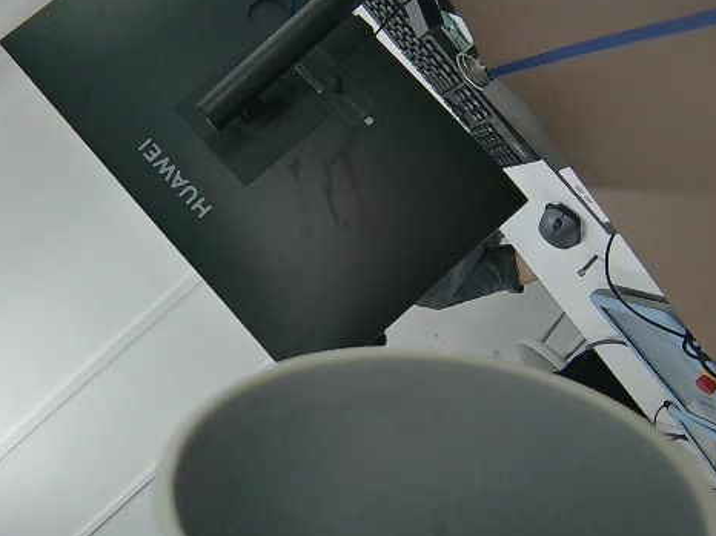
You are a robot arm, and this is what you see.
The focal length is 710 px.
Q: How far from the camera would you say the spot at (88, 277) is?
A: About 245.1 cm
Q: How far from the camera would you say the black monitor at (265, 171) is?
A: About 75.1 cm
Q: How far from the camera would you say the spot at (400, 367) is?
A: About 15.2 cm
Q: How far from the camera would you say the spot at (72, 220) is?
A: About 241.9 cm
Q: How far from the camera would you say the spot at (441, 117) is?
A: About 76.6 cm
